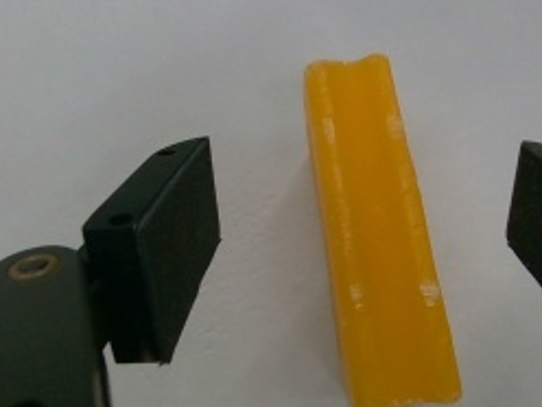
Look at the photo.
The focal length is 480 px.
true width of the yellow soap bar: 30 mm
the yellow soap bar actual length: 104 mm
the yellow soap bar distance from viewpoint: 135 mm
